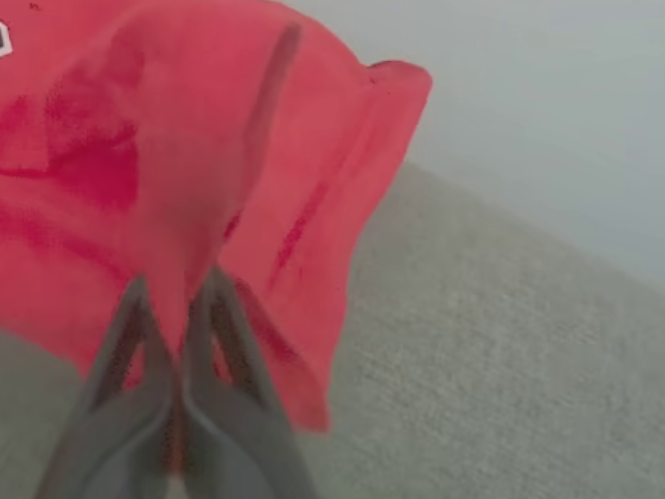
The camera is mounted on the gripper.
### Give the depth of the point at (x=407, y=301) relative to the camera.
~26.1 cm

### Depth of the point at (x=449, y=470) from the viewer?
~23.2 cm

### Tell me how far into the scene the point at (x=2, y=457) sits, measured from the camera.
~18.2 cm

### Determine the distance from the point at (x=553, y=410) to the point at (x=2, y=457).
~16.7 cm

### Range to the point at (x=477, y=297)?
~27.4 cm

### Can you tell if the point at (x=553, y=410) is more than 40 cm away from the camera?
no

